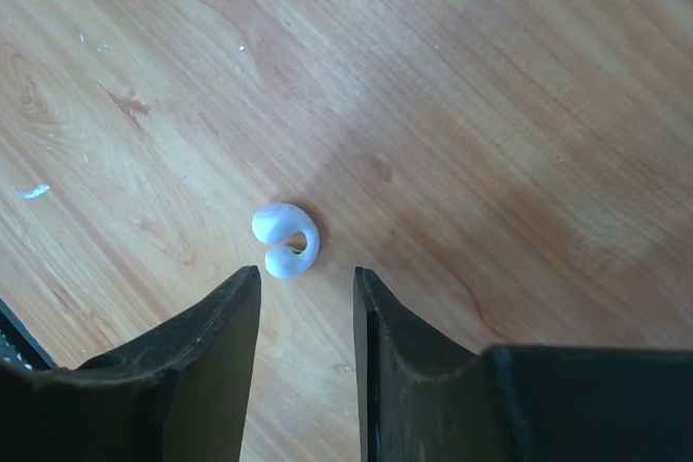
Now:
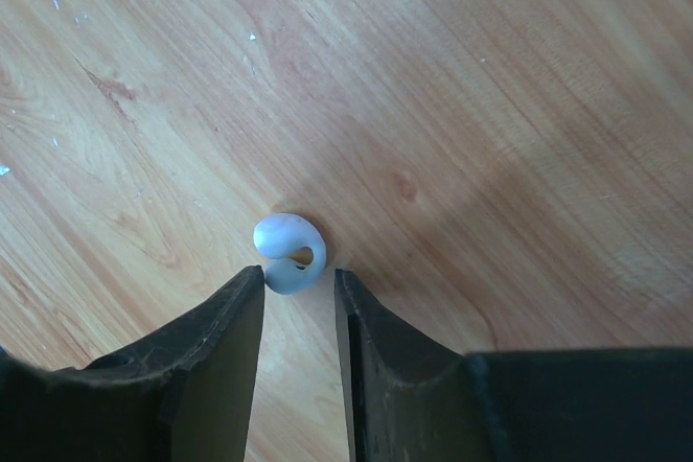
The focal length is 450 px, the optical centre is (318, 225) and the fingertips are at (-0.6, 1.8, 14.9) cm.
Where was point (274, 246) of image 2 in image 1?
[271, 234]
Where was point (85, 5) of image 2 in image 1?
[104, 36]
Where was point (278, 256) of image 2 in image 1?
[275, 243]
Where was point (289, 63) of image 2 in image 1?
[273, 67]
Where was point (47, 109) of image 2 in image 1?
[78, 129]
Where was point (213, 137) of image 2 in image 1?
[215, 140]
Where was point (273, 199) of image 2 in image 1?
[269, 191]
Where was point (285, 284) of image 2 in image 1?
[284, 269]
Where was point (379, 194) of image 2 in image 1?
[360, 178]
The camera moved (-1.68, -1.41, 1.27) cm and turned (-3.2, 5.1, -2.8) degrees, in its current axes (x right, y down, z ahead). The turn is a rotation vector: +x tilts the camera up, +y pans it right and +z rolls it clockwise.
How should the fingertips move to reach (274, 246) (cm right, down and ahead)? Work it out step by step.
Match in image 1: (271, 234)
Lens distortion: small
With the camera's turn undone = (271, 234) rotated by (3.2, -5.1, 2.8) degrees = (230, 205)
Shift in x = 230 - 274 = -44 px
Pixels from centre = 230 - 318 = -88 px
Depth = (focal length × move right - pixels from centre × move ahead) / shift = (450 × (-1.68) - (-88) × 1.27) / (-44) = (-756 - (-111.76)) / (-44) = -644.24 / (-44) = 14.6 cm
Right of the camera = (x - centre x) × depth / focal length = (274 - 318) × 14.6 / 450 = -1.4 cm
Down from the camera = (y - centre y) × depth / focal length = (246 - 225) × 14.6 / 450 = 0.7 cm
From the fingertips = (right, down, depth) - fingertips = (-1.4, 0.7, 14.6) - (-0.6, 1.8, 14.9) = (-0.8, -1.1, -0.3) cm
Between the fingers? maybe
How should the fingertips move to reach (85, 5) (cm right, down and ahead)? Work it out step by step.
Match in image 1: (104, 36)
Lens distortion: small
With the camera's turn undone = (104, 36) rotated by (3.2, -5.1, 2.8) degrees = (57, -17)
Shift in x = 57 - 85 = -28 px
Pixels from centre = 57 - 318 = -261 px
Depth = (focal length × move right - pixels from centre × move ahead) / shift = (450 × (-1.68) - (-261) × 1.27) / (-28) = (-756 - (-331.47)) / (-28) = -424.53 / (-28) = 15.2 cm
Right of the camera = (x - centre x) × depth / focal length = (85 - 318) × 15.2 / 450 = -7.9 cm
Down from the camera = (y - centre y) × depth / focal length = (5 - 225) × 15.2 / 450 = -7.4 cm
From the fingertips = (right, down, depth) - fingertips = (-7.9, -7.4, 15.2) - (-0.6, 1.8, 14.9) = (-7.3, -9.2, 0.3) cm
Between the fingers? no
